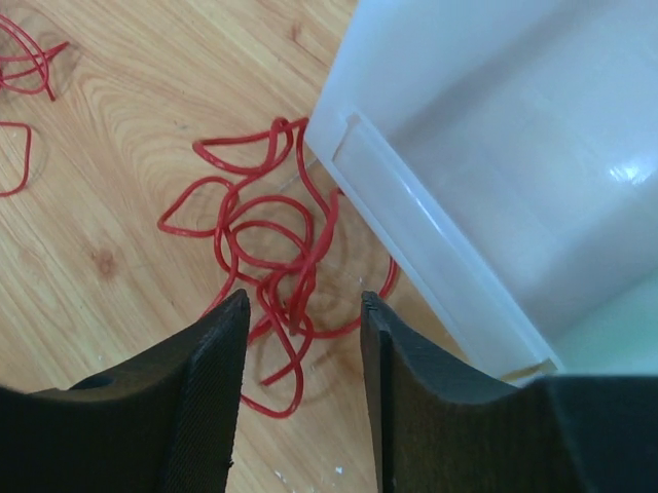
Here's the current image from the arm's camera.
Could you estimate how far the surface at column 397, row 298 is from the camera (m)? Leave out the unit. 0.179
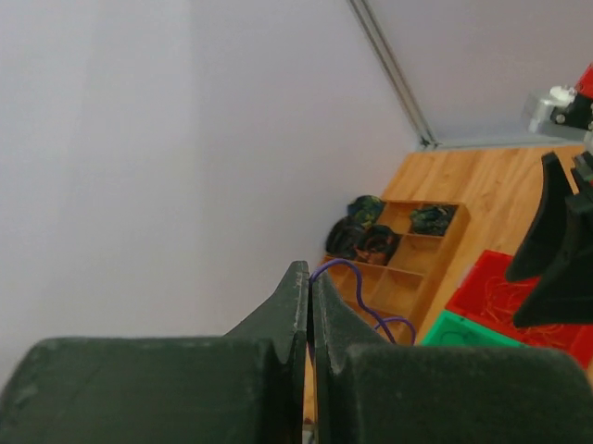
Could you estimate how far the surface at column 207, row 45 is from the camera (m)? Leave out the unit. 0.681
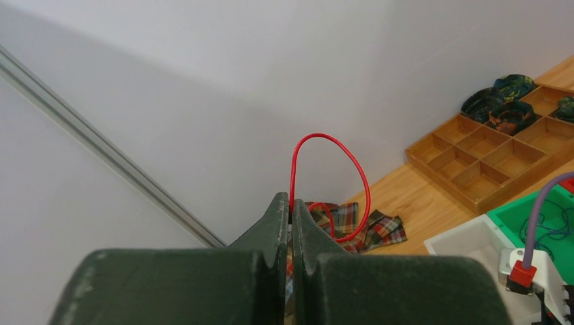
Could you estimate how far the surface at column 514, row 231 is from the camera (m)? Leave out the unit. 0.539
